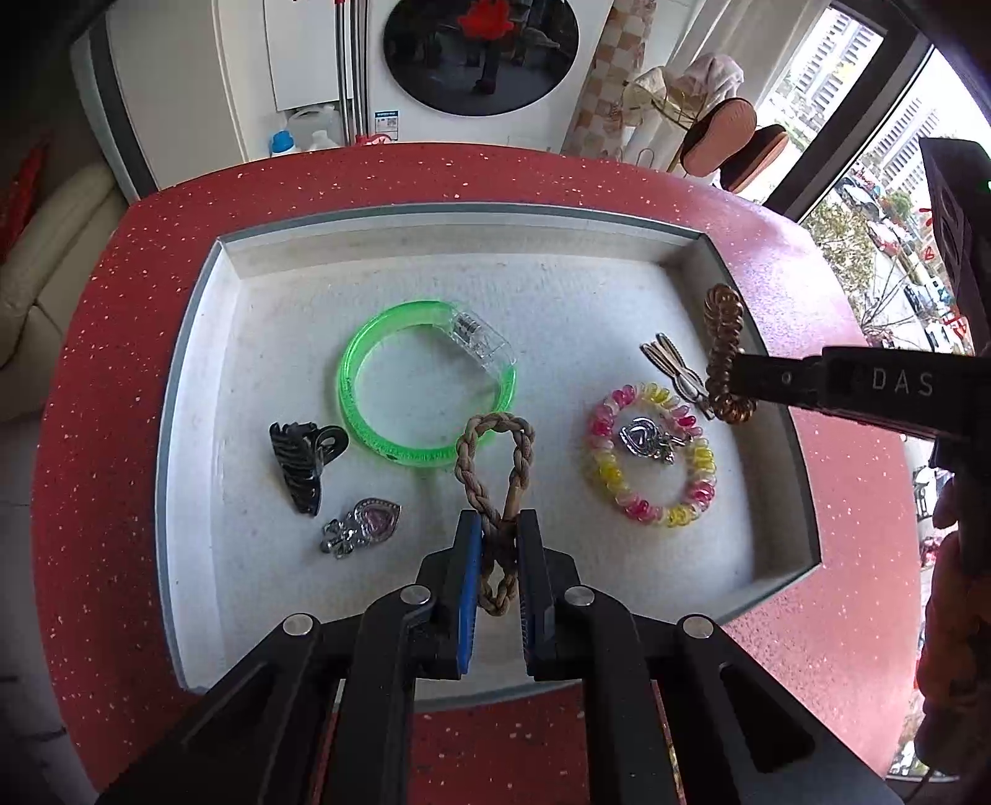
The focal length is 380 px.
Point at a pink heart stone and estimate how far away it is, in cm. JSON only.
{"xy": [381, 520], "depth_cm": 13.6}
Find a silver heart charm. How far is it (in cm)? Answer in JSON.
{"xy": [645, 440], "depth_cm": 16.5}
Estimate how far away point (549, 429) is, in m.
0.165
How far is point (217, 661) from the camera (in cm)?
10.2
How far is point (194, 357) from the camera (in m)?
0.129
